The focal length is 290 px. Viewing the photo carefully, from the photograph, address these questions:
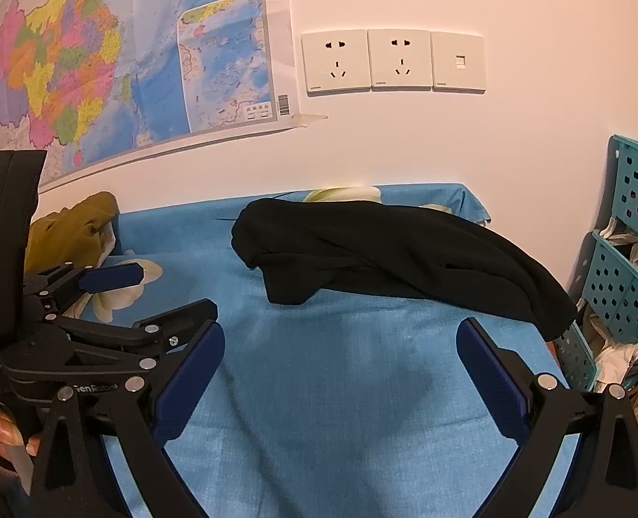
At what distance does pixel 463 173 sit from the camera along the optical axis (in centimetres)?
40.2

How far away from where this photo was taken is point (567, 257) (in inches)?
19.22

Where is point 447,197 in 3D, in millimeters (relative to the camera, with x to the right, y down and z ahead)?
(201, -96, 412)

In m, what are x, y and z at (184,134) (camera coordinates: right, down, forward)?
(-0.208, -0.184, 0.376)

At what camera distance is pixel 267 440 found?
17.4 cm

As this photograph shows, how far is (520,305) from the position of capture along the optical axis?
22.5 centimetres

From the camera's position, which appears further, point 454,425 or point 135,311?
point 135,311

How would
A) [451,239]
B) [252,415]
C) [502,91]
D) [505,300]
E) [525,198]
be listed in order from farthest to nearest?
[525,198] → [502,91] → [451,239] → [505,300] → [252,415]

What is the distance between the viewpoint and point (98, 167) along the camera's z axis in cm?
39.7

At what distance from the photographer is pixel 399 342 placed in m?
0.23

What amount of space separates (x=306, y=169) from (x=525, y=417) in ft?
1.32

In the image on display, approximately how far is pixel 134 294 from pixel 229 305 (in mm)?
146

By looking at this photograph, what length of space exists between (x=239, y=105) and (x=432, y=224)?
11.83 inches

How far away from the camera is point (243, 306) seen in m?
0.29

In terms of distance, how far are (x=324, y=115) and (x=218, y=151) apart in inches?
6.49

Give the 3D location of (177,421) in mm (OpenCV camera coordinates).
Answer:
(-44, 50, 71)

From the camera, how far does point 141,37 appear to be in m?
0.28

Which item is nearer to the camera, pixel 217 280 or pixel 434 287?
pixel 434 287

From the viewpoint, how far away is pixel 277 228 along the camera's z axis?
326 mm

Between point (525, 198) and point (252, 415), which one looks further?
point (525, 198)

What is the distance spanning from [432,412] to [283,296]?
0.572ft

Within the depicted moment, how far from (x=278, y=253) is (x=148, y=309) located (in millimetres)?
171

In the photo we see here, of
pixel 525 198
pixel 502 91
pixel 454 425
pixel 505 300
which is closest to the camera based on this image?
pixel 454 425
